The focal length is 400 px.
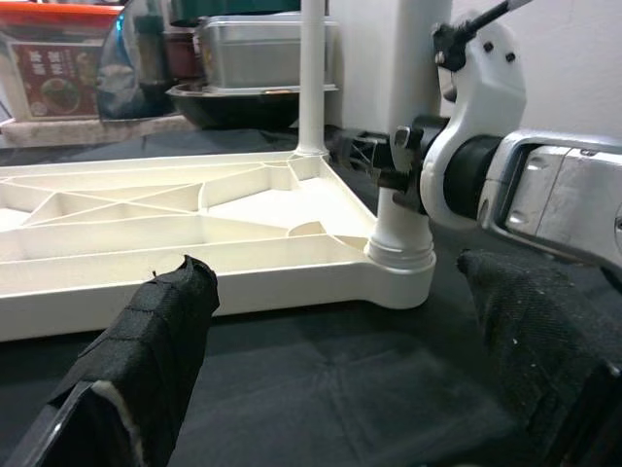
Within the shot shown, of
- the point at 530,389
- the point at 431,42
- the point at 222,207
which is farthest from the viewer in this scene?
the point at 222,207

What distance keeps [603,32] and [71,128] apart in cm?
114.7

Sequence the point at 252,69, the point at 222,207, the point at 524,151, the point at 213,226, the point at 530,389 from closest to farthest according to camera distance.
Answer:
1. the point at 530,389
2. the point at 524,151
3. the point at 213,226
4. the point at 222,207
5. the point at 252,69

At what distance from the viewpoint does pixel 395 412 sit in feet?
0.728

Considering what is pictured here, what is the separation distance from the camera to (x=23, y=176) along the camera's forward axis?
19.13 inches

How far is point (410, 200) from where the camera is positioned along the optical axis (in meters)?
0.251

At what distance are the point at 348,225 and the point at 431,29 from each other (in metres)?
0.219

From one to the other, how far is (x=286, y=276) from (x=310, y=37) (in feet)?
1.203

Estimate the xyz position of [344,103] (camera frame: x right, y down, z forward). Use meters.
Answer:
(0.063, -0.287, 0.884)

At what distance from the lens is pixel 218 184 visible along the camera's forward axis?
0.477 meters

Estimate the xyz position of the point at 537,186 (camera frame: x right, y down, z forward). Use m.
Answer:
(0.094, -0.020, 0.169)

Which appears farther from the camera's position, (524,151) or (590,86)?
(590,86)

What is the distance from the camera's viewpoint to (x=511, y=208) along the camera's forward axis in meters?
0.182

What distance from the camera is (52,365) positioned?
25.1 centimetres

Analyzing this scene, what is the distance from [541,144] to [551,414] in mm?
136

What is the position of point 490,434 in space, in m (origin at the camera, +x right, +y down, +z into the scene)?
(0.092, 0.106, 0.210)

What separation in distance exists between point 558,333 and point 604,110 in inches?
17.30

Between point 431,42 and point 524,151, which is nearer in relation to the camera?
point 524,151

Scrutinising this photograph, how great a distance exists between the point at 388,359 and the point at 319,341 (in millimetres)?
48

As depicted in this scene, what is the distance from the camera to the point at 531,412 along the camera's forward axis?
74 mm

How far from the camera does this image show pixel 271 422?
215mm

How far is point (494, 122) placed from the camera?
0.717 feet

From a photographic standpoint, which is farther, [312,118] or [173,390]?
[312,118]
